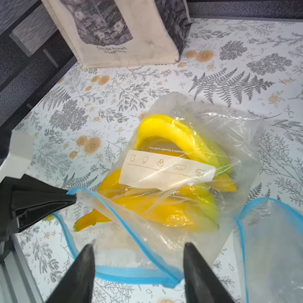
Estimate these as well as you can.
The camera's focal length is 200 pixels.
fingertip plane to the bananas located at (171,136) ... 21.4 cm
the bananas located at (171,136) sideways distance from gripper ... Right by 5.3 cm
